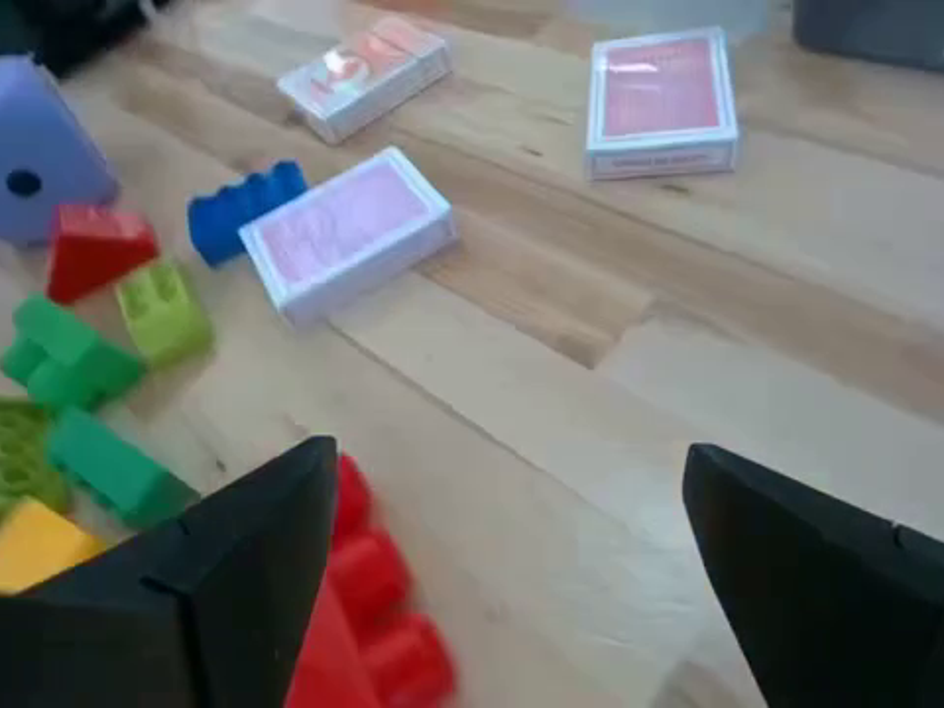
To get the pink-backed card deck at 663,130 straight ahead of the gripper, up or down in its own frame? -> up
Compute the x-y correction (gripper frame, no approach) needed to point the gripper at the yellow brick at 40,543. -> 15.5 centimeters left, then 8.4 centimeters down
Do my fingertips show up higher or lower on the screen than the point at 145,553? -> higher
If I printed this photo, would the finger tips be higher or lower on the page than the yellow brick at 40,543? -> higher
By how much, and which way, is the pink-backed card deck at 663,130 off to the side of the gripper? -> 8.6 centimeters right
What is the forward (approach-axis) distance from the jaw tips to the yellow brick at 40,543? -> 8.9 centimeters
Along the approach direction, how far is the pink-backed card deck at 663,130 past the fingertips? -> 21.1 centimeters
